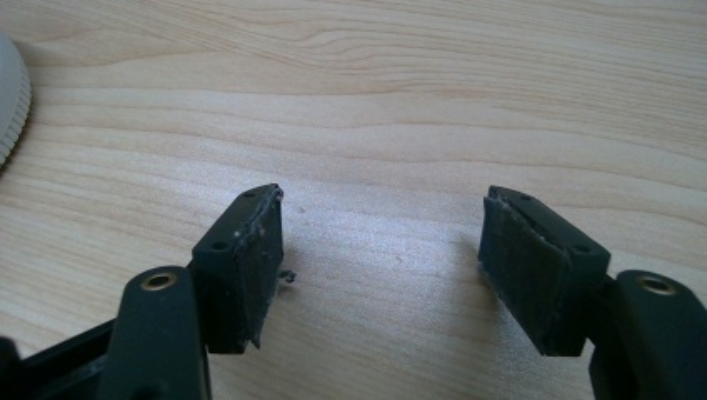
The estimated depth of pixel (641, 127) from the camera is 13.3 cm.
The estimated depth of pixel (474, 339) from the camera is 9.6 cm.
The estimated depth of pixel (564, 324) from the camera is 6.7 cm.
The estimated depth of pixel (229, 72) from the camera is 14.3 cm.
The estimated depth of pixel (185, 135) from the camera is 12.7 cm.
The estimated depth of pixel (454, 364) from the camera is 9.3 cm.
